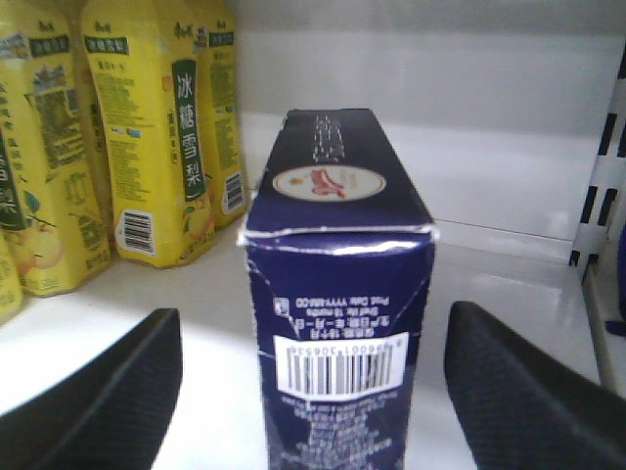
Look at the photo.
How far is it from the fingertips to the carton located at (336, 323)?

About 1.6 centimeters.

